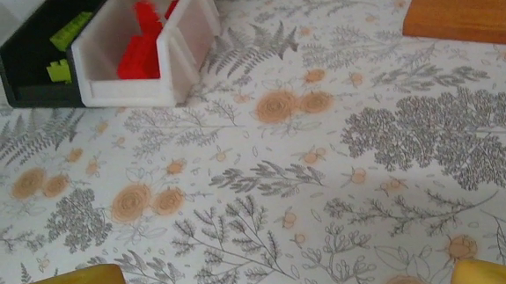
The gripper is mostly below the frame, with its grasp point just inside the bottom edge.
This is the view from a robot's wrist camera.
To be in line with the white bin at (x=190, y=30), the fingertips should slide 106 mm left.
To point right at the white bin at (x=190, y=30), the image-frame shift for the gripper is up.
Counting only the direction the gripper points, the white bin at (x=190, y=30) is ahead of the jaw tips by 345 mm.
